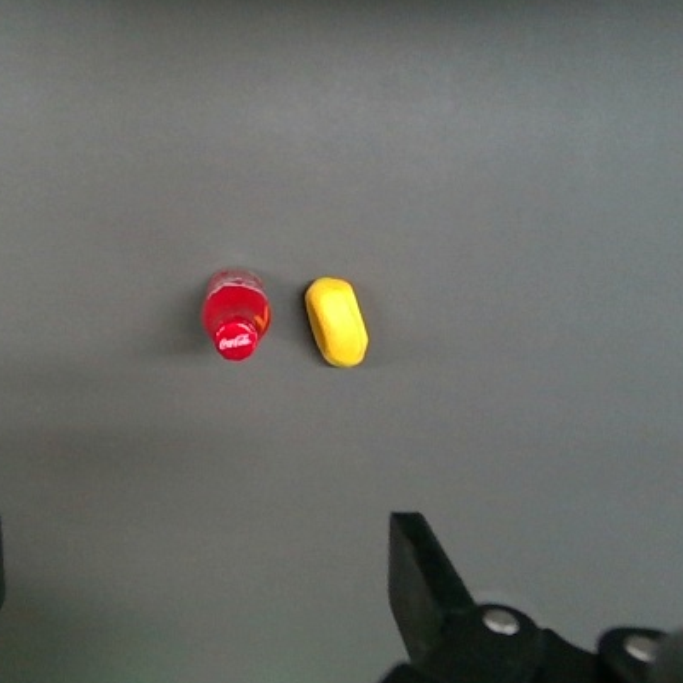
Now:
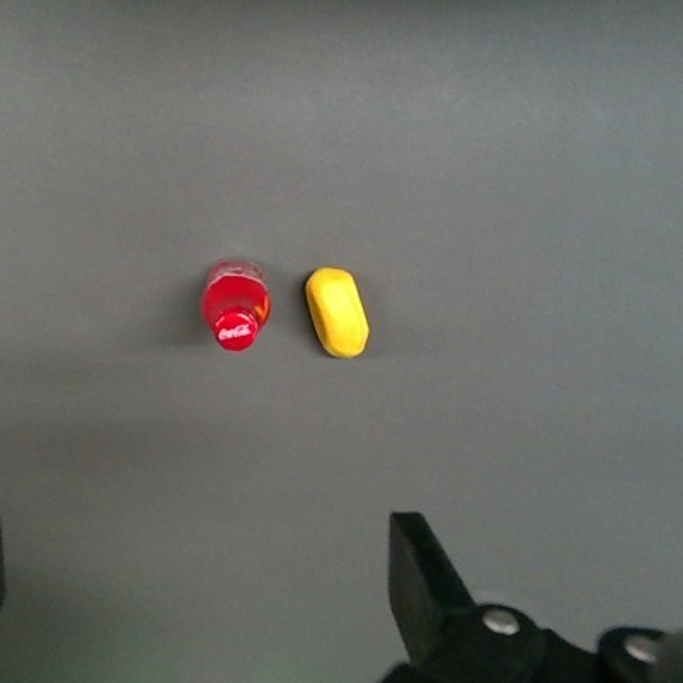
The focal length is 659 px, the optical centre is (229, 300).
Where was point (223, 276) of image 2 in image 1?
[224, 286]
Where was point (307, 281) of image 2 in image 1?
[306, 291]
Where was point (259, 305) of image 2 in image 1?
[259, 315]
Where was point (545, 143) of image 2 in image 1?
[543, 155]
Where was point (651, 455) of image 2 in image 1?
[650, 464]
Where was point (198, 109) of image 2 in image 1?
[198, 121]
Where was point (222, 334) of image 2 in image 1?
[222, 344]
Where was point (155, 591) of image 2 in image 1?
[155, 601]
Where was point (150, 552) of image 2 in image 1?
[150, 561]
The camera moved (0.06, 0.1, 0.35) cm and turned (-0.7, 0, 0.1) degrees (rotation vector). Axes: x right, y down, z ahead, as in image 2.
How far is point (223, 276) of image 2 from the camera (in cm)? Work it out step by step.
Match in image 1: (224, 286)
Lens distortion: small
Corrected for the turn = (224, 286) rotated by (0.7, 0, -0.1) degrees = (224, 278)
Shift in y = 278 - 276 = 2 px, too small to triangulate
Depth ≈ 48.7 cm
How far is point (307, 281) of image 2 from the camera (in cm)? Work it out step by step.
Match in image 1: (306, 291)
Lens distortion: small
Corrected for the turn = (306, 291) rotated by (0.7, 0, -0.1) degrees = (306, 283)
Shift in y = 283 - 281 = 2 px, too small to triangulate
Depth ≈ 59.8 cm
